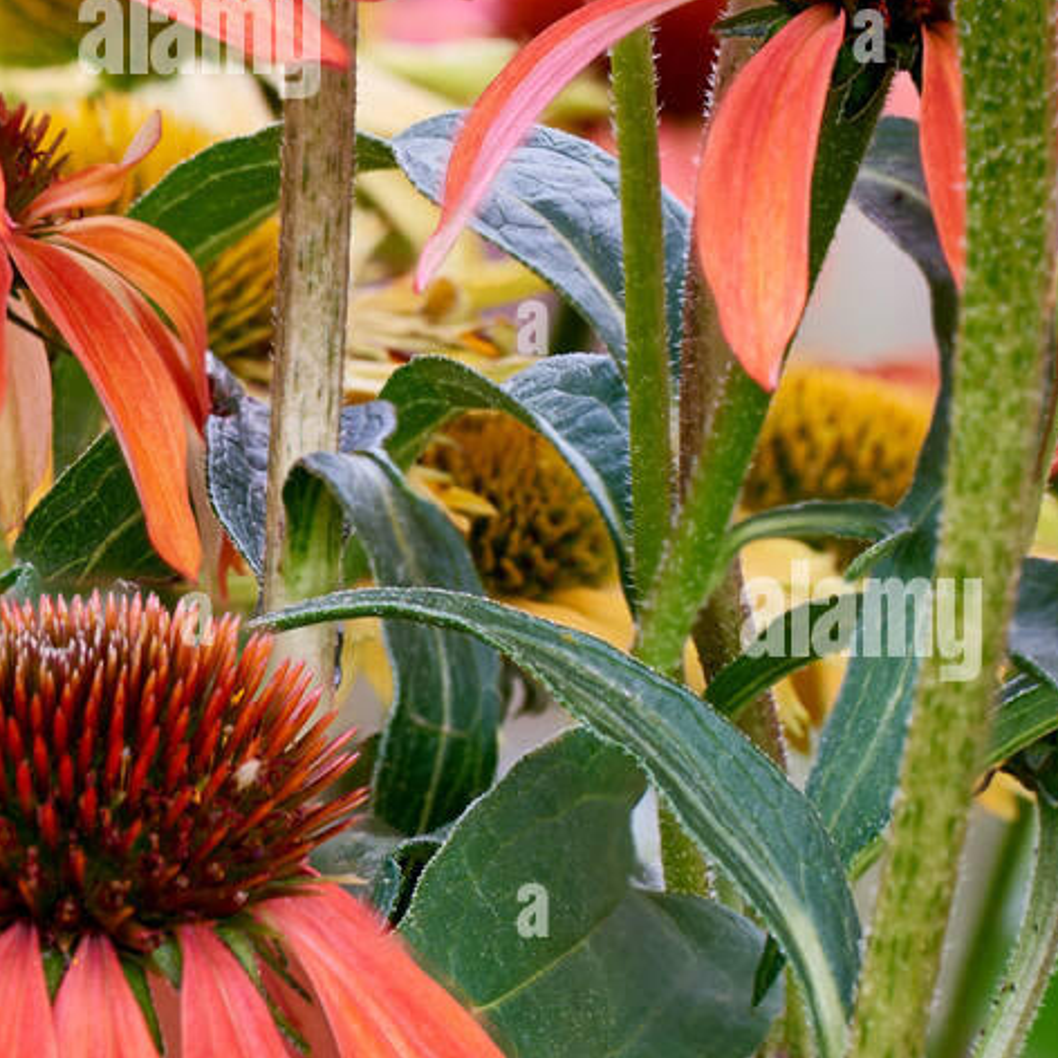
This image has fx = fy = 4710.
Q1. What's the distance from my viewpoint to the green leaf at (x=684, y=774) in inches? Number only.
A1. 14

